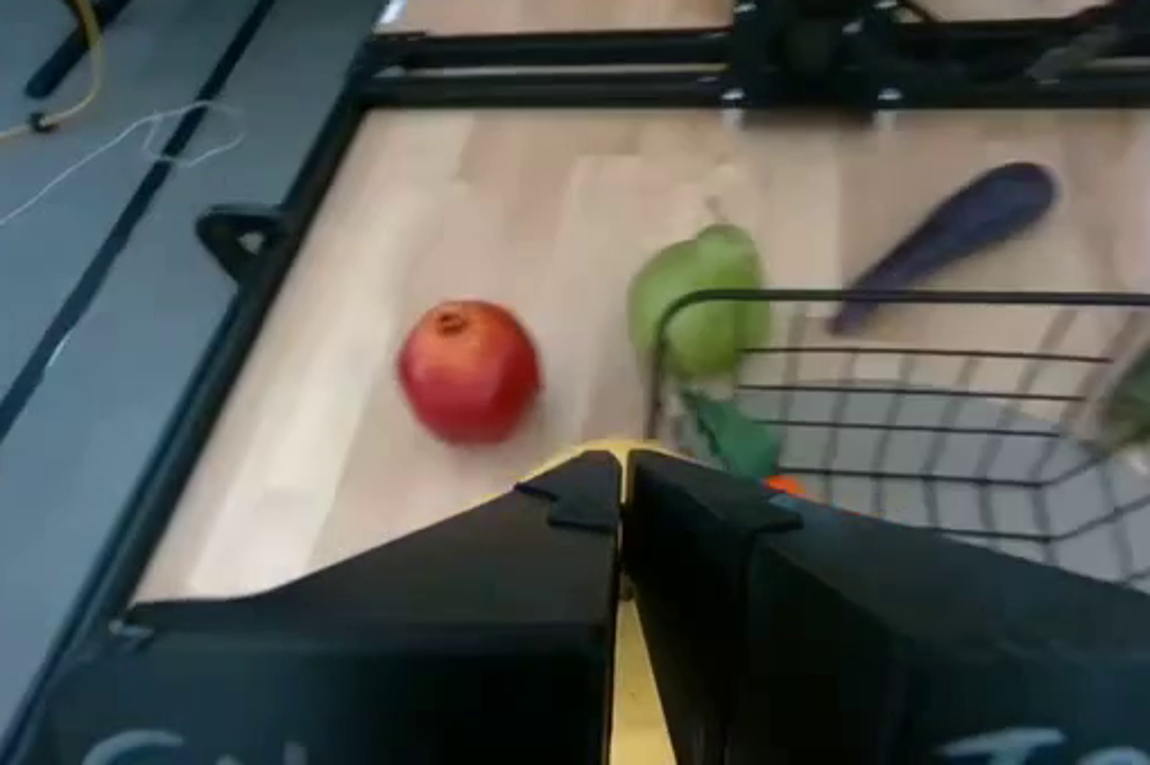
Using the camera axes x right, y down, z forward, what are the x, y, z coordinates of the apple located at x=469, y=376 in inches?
(-1.8, 0.2, 14.7)
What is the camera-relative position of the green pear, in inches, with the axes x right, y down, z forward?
(3.0, -2.0, 14.5)
